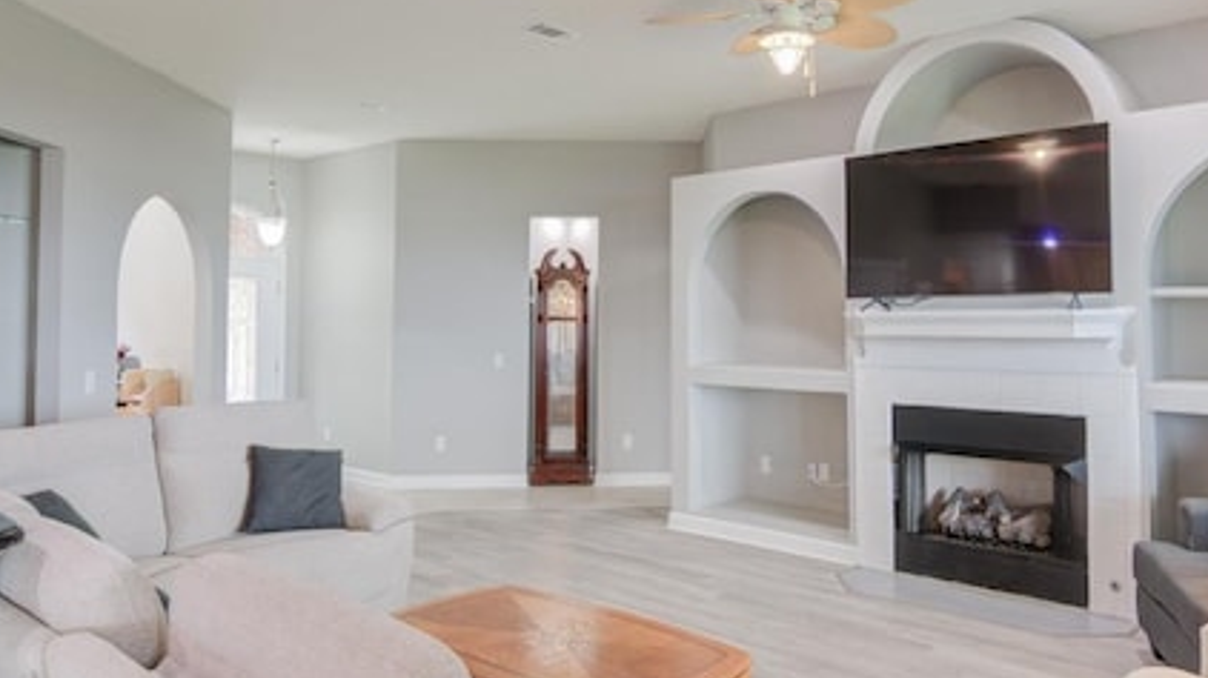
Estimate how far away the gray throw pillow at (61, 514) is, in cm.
304.7
